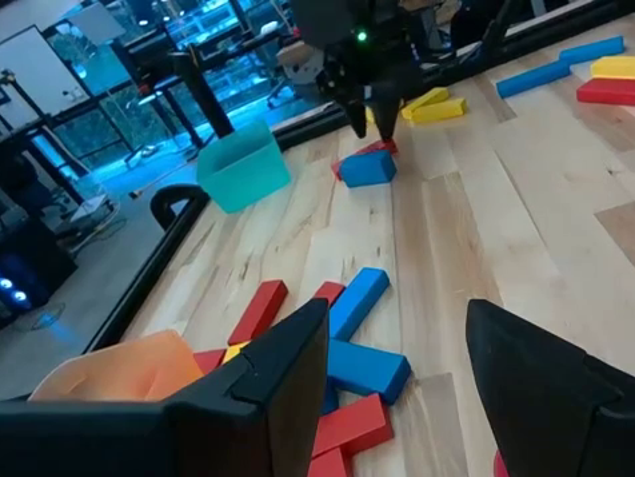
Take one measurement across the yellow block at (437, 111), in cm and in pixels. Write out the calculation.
Physical size ≈ 8.3 cm
Endpoints: (411, 118), (465, 105)
Apparent size = √((465 − 411)² + (118 − 105)²) = 56 px
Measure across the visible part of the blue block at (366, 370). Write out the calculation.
Physical size ≈ 3.1 cm
Endpoints: (361, 395), (372, 349)
Apparent size = √((372 − 361)² + (395 − 349)²) = 47 px
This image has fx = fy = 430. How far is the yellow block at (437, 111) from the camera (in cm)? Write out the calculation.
Depth = focal length × physical size ÷ apparent size = 430 × 8.3 ÷ 56 = 63.7 cm
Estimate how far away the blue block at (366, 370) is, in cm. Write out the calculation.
Depth = focal length × physical size ÷ apparent size = 430 × 3.1 ÷ 47 = 28.4 cm
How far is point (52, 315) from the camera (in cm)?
299.7
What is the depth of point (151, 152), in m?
4.206
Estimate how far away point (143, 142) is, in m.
4.146
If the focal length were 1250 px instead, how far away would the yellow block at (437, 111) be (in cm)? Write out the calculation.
Depth = focal length × physical size ÷ apparent size = 1250 × 8.3 ÷ 56 = 185.3 cm
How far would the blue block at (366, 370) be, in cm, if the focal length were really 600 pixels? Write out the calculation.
Depth = focal length × physical size ÷ apparent size = 600 × 3.1 ÷ 47 = 39.6 cm
